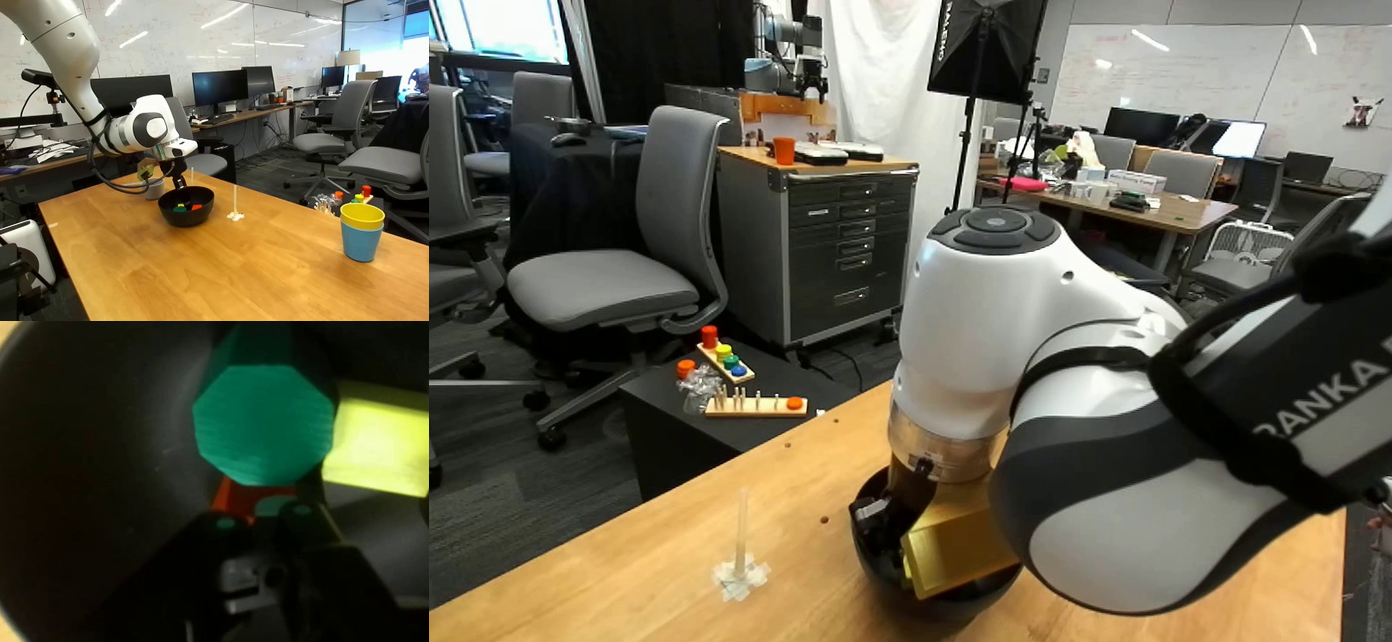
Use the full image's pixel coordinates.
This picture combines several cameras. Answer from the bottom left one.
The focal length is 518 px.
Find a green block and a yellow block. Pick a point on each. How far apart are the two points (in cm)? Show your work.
Green block: at (263, 423), depth ~ 13.8 cm
Yellow block: at (387, 449), depth ~ 15.4 cm
Gap in the image plane ~ 3.7 cm
Depth gap = 15.4 - 13.8 = 1.6 cm
Distance = sqrt(gap in the image plane**2 + depth gap**2) = sqrt(3.7**2 + 1.6**2) = 4.0 cm
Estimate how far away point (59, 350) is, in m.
0.127
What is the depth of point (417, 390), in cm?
17.0
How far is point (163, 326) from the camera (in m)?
0.144
